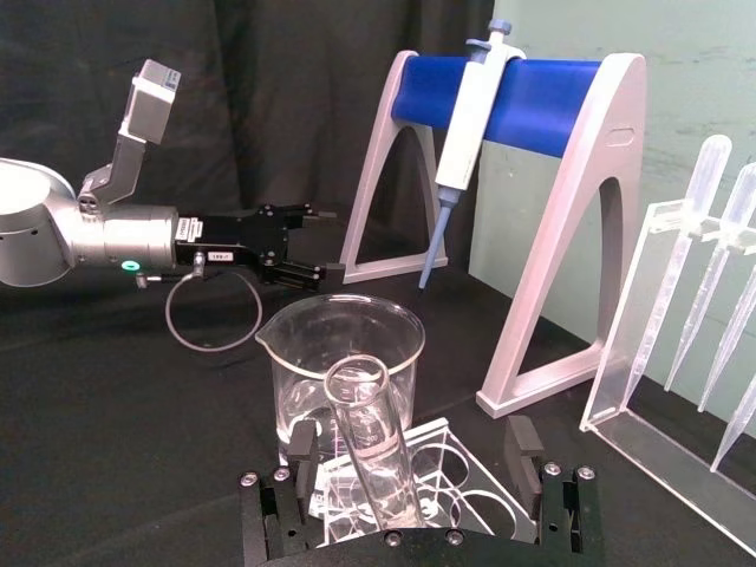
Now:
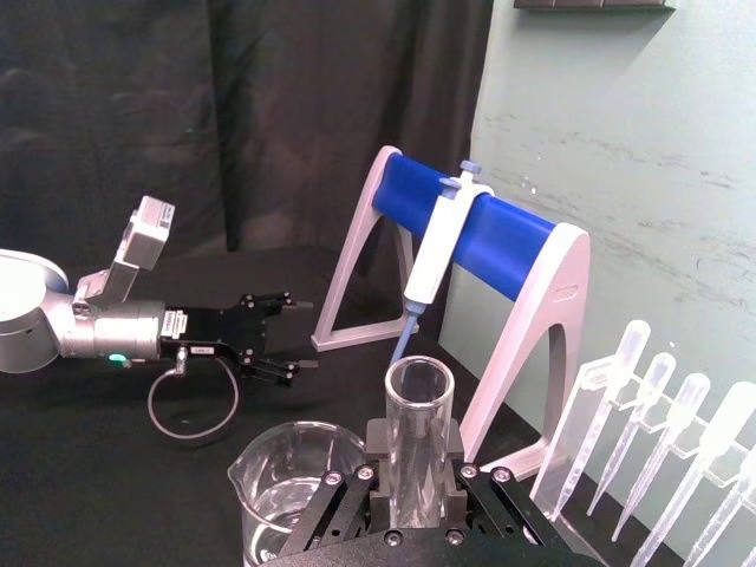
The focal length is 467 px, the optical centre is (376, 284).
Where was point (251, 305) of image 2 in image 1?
[269, 213]
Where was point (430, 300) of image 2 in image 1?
[464, 186]
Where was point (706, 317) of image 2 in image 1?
out of view
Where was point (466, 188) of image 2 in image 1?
[496, 51]
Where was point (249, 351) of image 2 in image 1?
[271, 253]
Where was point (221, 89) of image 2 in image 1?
[226, 33]
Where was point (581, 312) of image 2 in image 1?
[638, 165]
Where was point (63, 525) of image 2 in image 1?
[82, 436]
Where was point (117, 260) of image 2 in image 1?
[123, 134]
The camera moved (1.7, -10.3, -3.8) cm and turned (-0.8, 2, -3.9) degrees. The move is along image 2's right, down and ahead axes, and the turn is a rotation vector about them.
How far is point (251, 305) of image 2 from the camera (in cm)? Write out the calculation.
Match in image 1: (269, 213)
Lens distortion: small
Without the rotation = (269, 213) rotated by (0.8, -2, 3.9) degrees = (257, 198)
Disparity in y = 198 − 305 = -107 px
Pixels from centre = 198 − 284 = -86 px
Depth = (focal length × move down − pixels from centre × move ahead) / disparity = (467 × (-10.3) − (-86) × (-3.8)) / (-107) = (-4810.1 − 326.8) / (-107) = -5136.9 / (-107) = 48.0 cm
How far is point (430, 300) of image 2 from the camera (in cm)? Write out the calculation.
Match in image 1: (464, 186)
Lens distortion: small
Without the rotation = (464, 186) rotated by (0.8, -2, 3.9) degrees = (454, 185)
Disparity in y = 185 − 300 = -115 px
Pixels from centre = 185 − 284 = -99 px
Depth = (focal length × move down − pixels from centre × move ahead) / disparity = (467 × (-10.3) − (-99) × (-3.8)) / (-115) = (-4810.1 − 376.2) / (-115) = -5186.3 / (-115) = 45.1 cm
